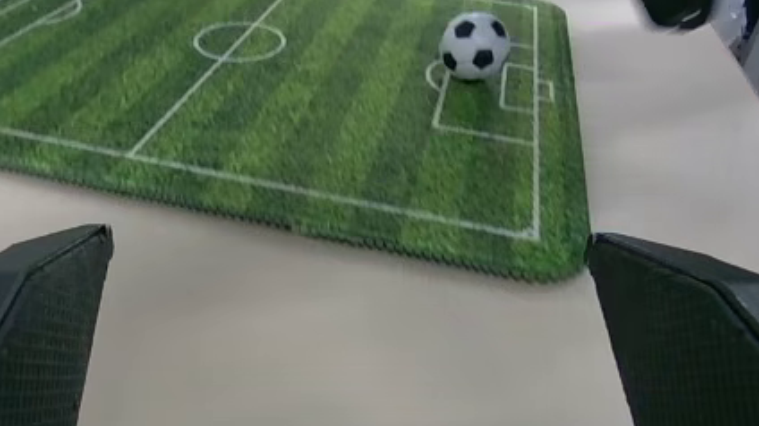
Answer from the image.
The physical width of the ball comes out to 0.024 metres.
The depth of the ball is 0.233 metres.
